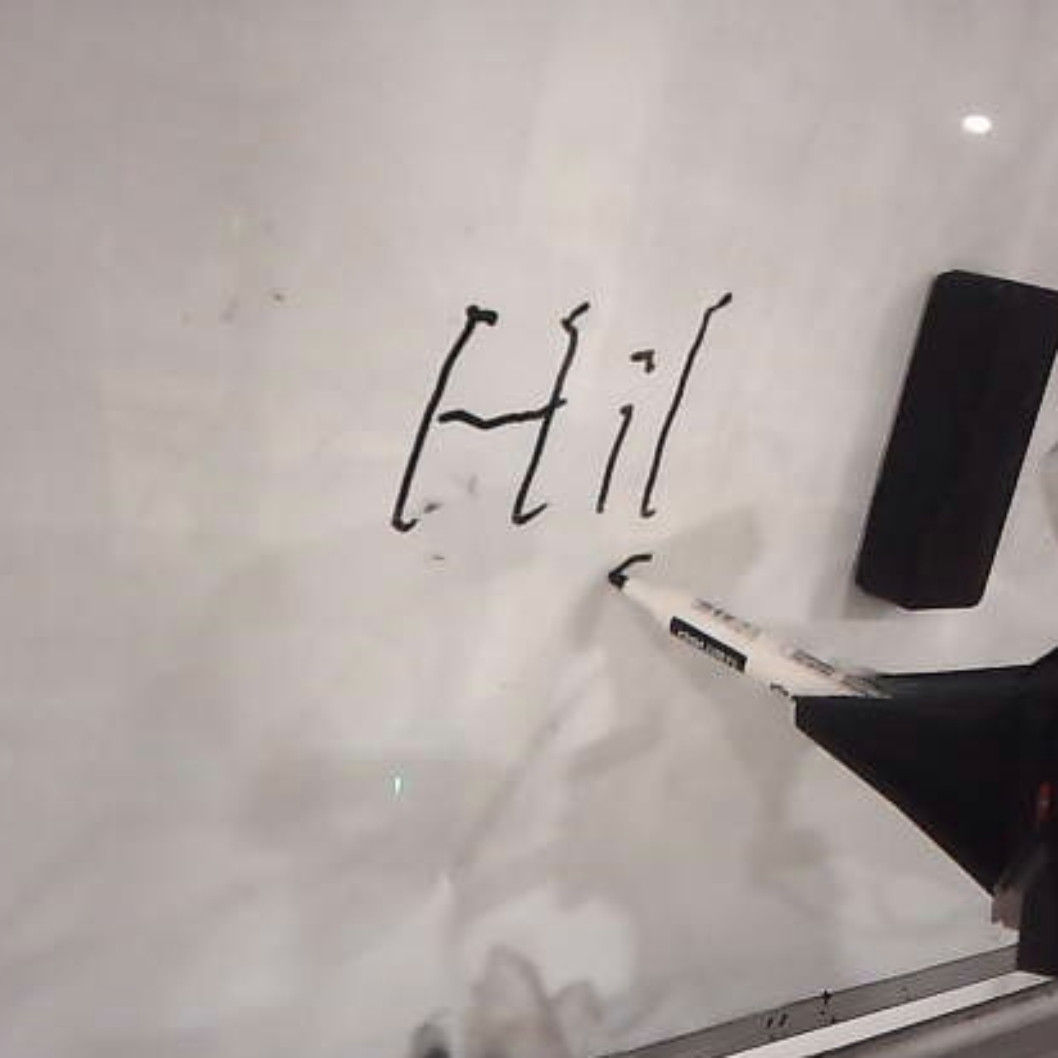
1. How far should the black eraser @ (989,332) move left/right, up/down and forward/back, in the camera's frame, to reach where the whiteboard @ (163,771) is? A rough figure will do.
26 centimetres to the left, 14 centimetres down, 10 centimetres back
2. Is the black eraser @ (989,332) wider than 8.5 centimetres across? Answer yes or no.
no
